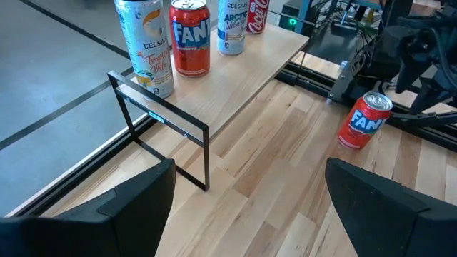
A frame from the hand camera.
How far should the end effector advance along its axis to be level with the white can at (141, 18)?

21.2 centimeters.

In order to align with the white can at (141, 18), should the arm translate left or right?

Left.

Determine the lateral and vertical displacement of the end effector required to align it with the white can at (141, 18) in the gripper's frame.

11.9 centimeters to the left and 8.8 centimeters up.

